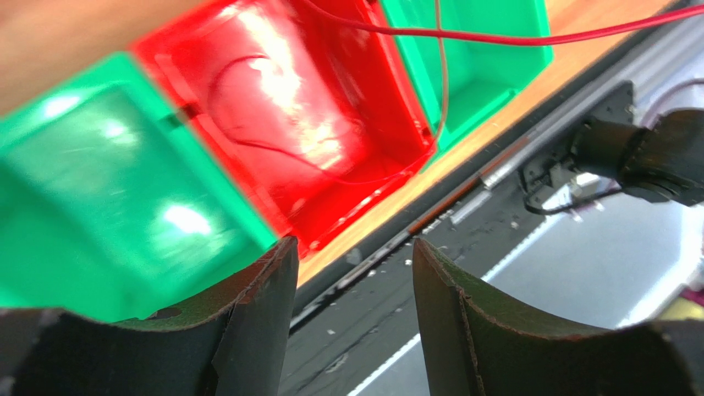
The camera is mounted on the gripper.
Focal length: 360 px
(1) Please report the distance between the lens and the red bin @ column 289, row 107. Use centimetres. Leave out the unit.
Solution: 26.8
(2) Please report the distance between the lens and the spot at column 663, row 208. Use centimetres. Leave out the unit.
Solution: 61.1
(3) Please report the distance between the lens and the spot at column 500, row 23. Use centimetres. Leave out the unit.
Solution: 27.6
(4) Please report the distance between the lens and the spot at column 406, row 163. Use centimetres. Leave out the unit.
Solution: 27.8
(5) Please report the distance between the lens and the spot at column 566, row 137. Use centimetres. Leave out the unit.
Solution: 41.8
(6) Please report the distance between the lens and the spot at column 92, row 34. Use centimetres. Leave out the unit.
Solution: 20.5
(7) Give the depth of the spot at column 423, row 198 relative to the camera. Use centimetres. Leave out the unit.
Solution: 36.9
